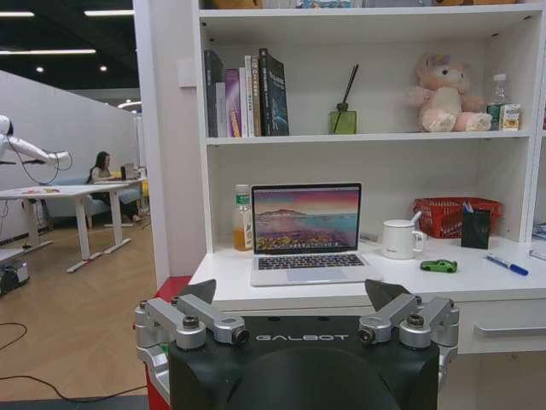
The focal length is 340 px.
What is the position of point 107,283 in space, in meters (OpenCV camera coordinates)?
(-1.439, 0.630, 2.882)

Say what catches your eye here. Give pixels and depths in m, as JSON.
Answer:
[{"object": "blue pen", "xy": [508, 266], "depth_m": 0.836}, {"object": "open silver laptop", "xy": [306, 231], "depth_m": 0.945}, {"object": "small green toy car", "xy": [439, 266], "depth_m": 0.816}]

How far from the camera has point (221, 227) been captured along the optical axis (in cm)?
124.2

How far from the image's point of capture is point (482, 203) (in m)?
1.135

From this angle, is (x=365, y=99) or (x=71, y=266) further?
(x=71, y=266)

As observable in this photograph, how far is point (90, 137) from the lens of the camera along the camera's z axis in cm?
571.1

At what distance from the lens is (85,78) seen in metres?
4.950

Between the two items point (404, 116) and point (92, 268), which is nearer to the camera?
point (404, 116)

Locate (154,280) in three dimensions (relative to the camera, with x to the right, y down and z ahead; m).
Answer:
(-0.932, 0.551, 2.622)

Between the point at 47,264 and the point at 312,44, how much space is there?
3.534m

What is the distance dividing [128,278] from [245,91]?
8.231ft

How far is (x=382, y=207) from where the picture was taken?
4.142ft

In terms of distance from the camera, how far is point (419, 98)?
3.625 ft

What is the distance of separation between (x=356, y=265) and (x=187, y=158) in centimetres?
71.6

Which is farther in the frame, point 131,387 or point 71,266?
point 71,266

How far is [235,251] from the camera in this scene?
3.411ft

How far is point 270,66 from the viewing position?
102.7 cm

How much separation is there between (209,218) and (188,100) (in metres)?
0.462
